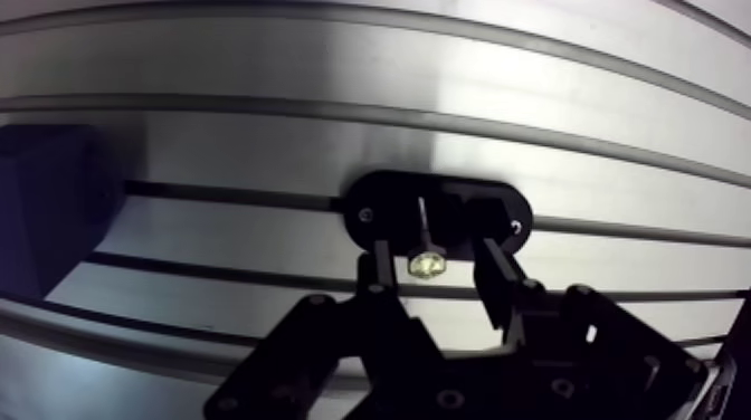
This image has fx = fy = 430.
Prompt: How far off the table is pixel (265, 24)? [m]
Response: 0.000

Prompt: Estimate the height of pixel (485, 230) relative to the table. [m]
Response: 0.026

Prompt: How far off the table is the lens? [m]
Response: 0.214

